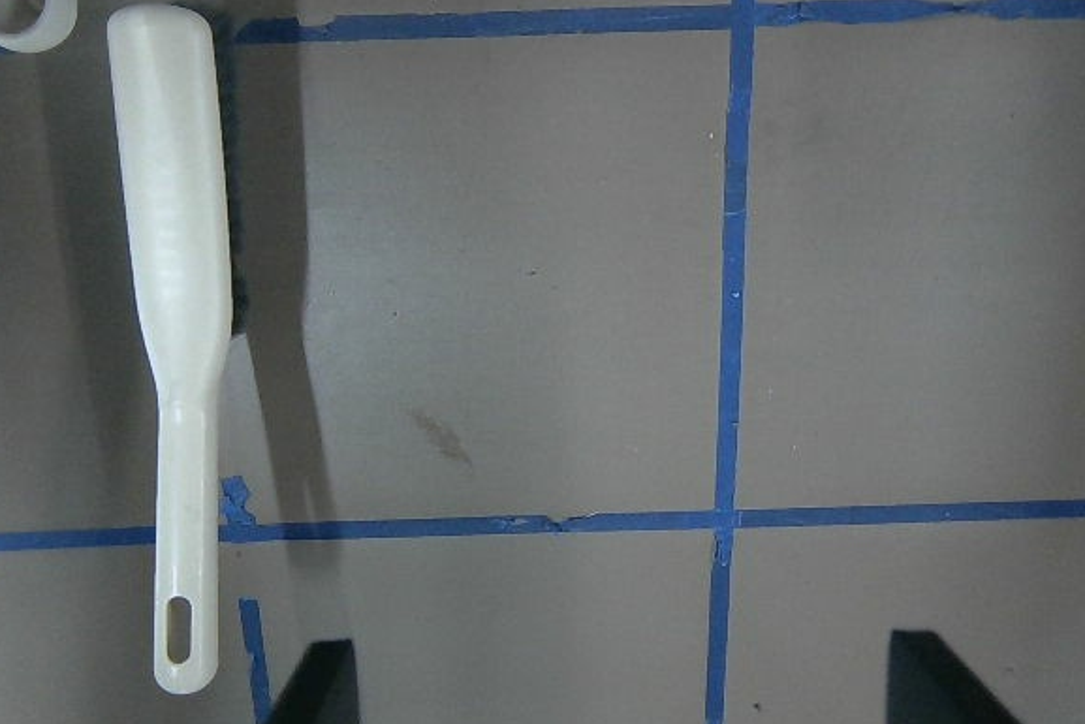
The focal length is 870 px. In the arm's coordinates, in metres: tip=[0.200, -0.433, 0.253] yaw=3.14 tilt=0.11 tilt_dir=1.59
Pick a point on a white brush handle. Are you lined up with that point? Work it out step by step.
White brush handle: at (160, 44)
Where the gripper would land: (575, 342)
Error right in the image: about -0.154 m
Error up in the image: about 0.132 m
Image right, in the arm's axes = (cos(yaw), sin(yaw)) = (cos(3.14), sin(3.14)) = (-1.000, 0.002)
Image up, in the arm's axes = (-sin(yaw), cos(yaw)) = (-0.002, -1.000)
Move = error right * image right + error up * image up = -0.154 * (-1.000, 0.002) + 0.132 * (-0.002, -1.000) = (0.154, -0.132) m
New position = tip + move = (0.200, -0.433) + (0.154, -0.132) = (0.354, -0.565) m
Distance to move = sqrt(0.154^2 + (-0.132)^2) = 0.203 m
Lined up (within 0.02 m)? 0.203 >= 0.02, so no
